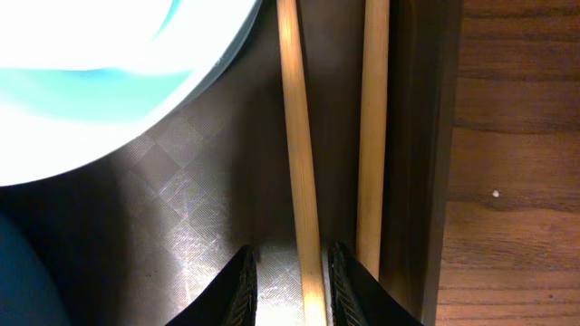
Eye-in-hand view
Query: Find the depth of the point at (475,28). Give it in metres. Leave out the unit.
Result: 0.092
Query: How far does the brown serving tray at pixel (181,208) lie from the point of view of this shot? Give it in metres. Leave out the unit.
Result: 0.101
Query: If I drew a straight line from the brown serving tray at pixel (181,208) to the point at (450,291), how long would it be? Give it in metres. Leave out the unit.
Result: 0.099
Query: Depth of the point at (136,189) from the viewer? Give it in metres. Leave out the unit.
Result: 0.100
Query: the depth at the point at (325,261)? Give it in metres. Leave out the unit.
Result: 0.101
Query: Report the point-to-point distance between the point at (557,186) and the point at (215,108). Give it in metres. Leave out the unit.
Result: 0.117
